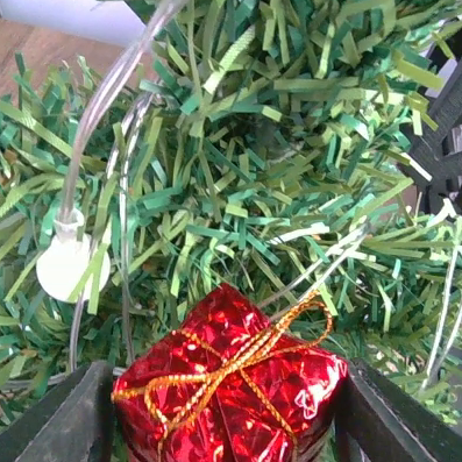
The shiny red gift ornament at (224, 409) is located 0.018 m from the end effector's fingertips.
